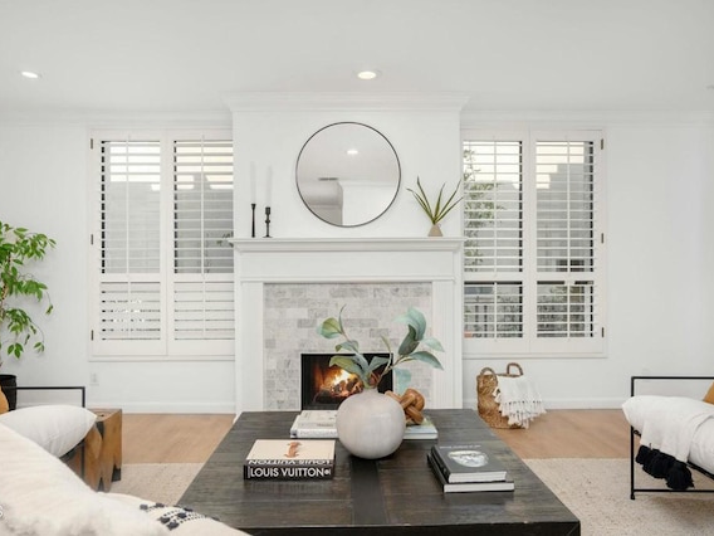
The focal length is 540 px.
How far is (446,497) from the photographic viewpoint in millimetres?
1689

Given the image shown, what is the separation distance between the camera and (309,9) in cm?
281

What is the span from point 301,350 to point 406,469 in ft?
7.82

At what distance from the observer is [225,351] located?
460 centimetres

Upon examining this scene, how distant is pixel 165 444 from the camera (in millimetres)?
3764

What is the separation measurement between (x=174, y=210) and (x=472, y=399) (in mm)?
3028

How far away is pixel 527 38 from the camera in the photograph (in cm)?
318

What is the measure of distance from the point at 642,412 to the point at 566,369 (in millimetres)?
1926

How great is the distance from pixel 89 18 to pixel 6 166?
2.38m

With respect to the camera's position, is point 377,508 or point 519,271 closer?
point 377,508

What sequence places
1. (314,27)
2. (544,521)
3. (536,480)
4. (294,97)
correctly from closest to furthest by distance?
(544,521) < (536,480) < (314,27) < (294,97)

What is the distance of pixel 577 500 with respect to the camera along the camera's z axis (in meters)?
2.86

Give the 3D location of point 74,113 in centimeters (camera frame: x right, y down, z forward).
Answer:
(-240, -131, 456)

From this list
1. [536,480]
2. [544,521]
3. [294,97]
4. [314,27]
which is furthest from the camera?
[294,97]

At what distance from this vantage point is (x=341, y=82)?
3.94 m

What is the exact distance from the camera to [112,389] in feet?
15.1

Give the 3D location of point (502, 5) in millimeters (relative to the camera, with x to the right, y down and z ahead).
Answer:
(744, -1344, 2780)

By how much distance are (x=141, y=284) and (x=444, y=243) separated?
2582mm

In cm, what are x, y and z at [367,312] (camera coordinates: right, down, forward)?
(8, 35, 427)

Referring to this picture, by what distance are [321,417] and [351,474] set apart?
1.90 feet

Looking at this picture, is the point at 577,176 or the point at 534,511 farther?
the point at 577,176

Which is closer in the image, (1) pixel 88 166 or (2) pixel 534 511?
(2) pixel 534 511

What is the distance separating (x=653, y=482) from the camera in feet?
10.2
